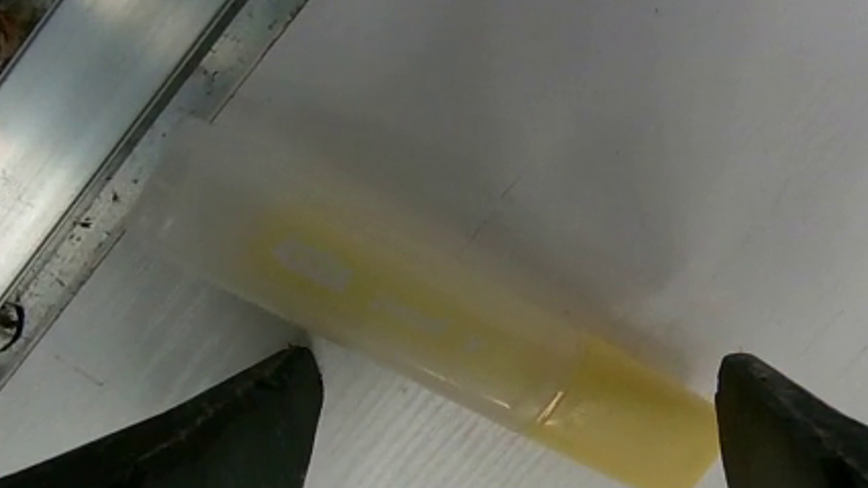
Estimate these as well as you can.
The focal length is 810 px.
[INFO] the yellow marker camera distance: 12.9 centimetres
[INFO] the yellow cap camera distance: 15.2 centimetres
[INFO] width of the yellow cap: 2.2 centimetres
